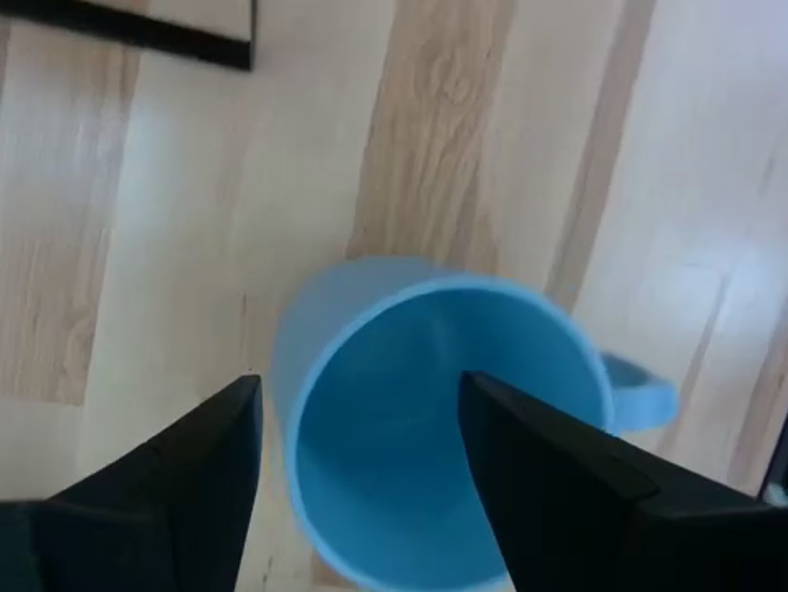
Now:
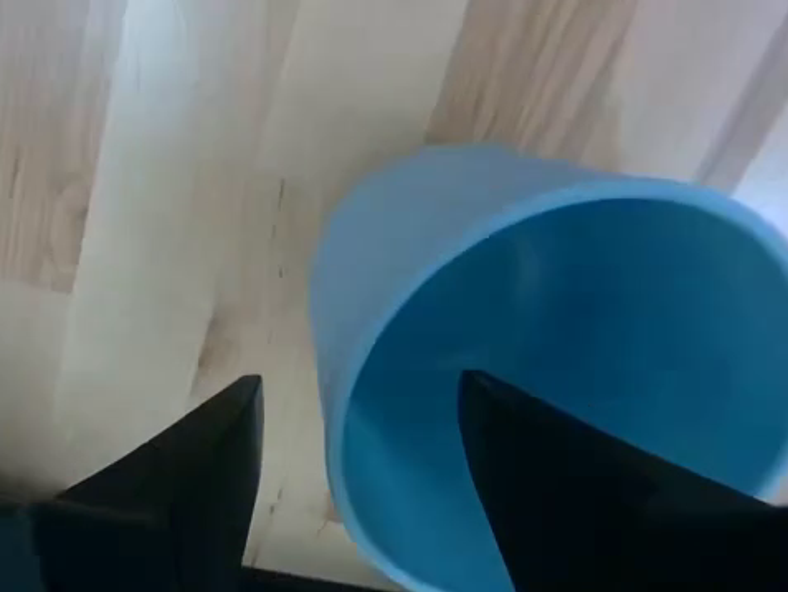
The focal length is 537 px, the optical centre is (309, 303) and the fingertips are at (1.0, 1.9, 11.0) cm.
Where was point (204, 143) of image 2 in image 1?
[180, 274]
